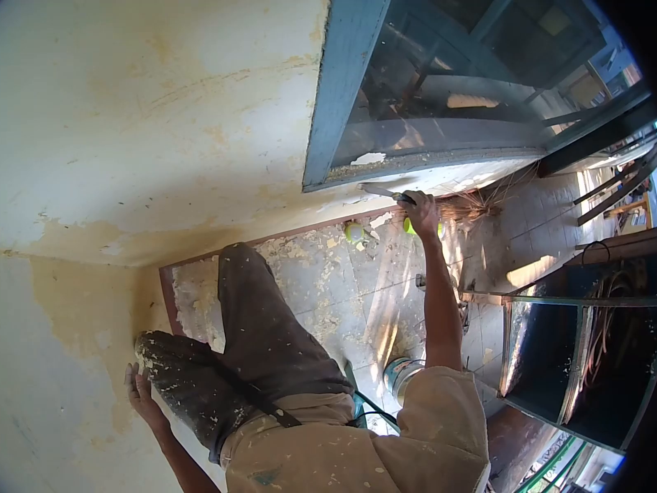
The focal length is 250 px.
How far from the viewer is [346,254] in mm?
996

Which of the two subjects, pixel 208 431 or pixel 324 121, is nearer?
pixel 324 121

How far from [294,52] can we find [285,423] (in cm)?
48.2

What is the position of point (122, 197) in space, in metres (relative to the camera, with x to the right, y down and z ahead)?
(-0.261, -0.066, 0.240)

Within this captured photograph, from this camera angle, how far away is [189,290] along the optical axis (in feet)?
2.746

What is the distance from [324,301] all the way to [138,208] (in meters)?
0.768

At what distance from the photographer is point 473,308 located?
3.428 feet

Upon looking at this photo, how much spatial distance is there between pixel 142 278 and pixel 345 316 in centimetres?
75.5

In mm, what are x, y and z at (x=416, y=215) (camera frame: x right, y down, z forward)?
(195, -68, 529)

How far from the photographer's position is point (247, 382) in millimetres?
413

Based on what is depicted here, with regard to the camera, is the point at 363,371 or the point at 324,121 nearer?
the point at 324,121

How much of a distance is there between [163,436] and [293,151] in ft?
1.762

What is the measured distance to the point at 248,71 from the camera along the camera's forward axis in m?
0.151

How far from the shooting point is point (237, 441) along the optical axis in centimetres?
33.8

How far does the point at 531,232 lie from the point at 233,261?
1.625 meters

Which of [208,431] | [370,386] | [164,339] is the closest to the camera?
[208,431]

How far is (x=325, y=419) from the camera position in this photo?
369 millimetres

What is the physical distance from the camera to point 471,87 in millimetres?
1162

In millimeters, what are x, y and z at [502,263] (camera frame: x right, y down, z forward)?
(934, 86, 1106)

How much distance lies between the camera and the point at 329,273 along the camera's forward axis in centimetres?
97.6

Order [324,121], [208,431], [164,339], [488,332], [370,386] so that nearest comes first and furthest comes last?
[324,121], [208,431], [164,339], [370,386], [488,332]

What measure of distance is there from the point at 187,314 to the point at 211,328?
11.1 centimetres
